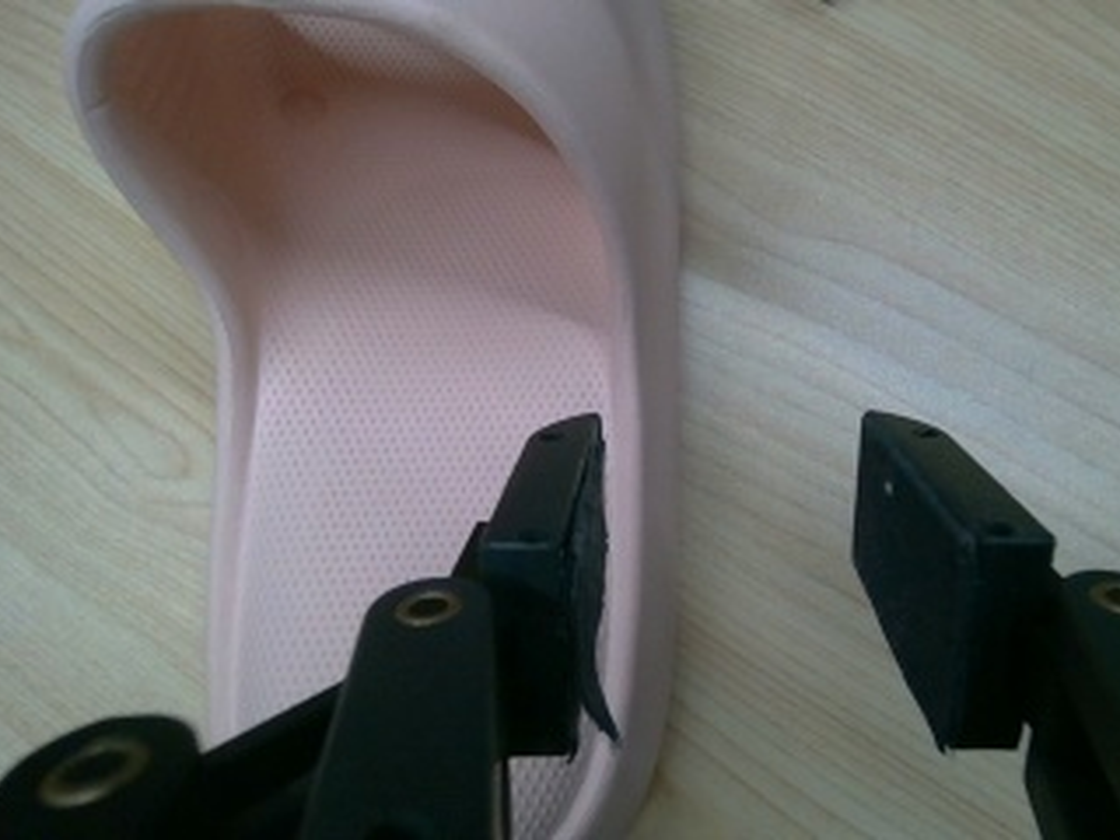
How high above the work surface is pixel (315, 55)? about 0.020 m
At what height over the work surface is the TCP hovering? about 0.059 m
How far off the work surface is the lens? about 0.169 m
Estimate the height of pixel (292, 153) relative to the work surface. about 0.020 m
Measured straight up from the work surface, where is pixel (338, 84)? about 0.017 m
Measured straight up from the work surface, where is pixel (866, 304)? about 0.000 m
